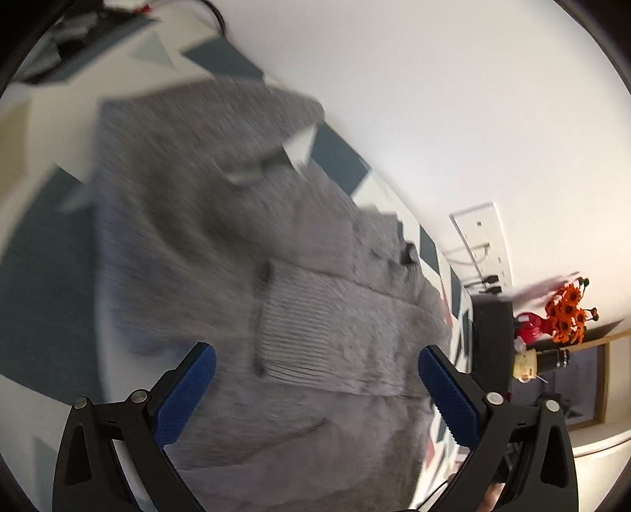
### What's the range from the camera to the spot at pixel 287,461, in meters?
0.139 m.

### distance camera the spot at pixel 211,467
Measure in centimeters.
10.5 cm.

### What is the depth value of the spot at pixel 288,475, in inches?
5.3 in.

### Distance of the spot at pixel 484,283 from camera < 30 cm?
No.

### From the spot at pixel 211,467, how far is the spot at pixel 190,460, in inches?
0.6 in.

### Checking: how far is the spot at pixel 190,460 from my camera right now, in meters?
0.099 m.

